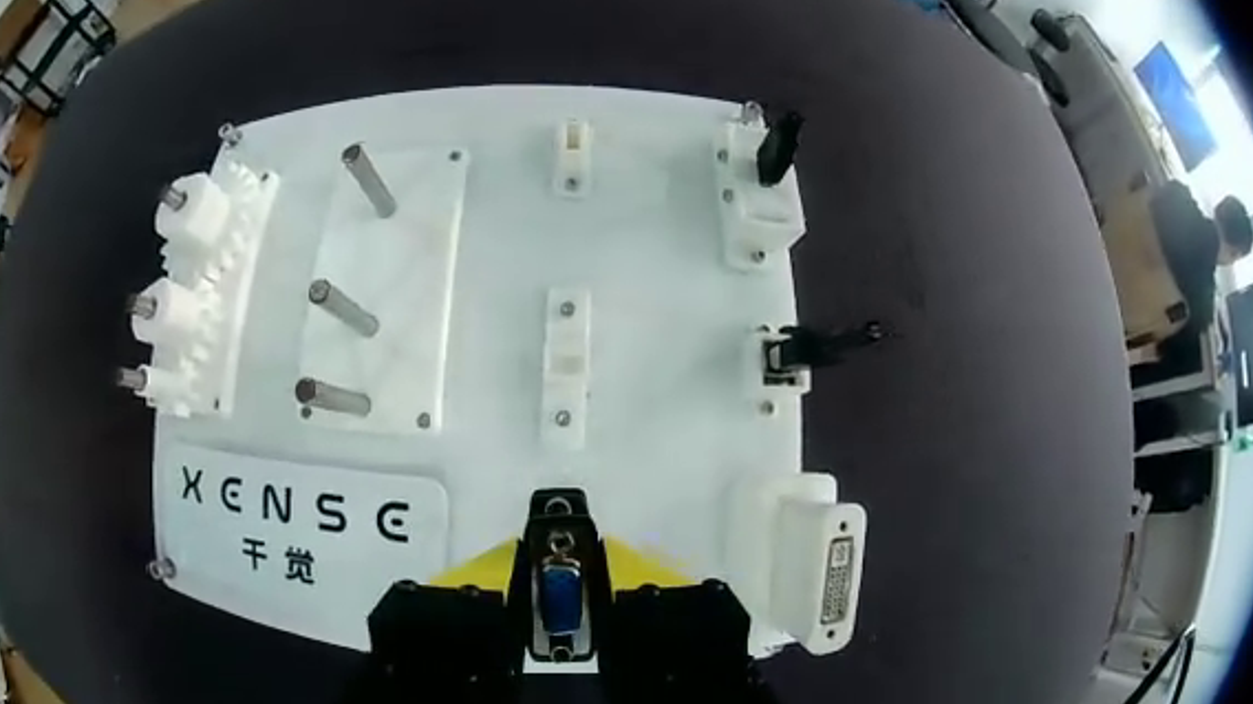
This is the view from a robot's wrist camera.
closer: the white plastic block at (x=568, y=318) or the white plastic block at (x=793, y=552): the white plastic block at (x=793, y=552)
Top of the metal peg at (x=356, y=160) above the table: 5.5 cm
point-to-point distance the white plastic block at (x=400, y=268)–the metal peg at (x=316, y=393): 6.9 cm
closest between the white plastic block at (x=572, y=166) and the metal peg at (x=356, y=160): the metal peg
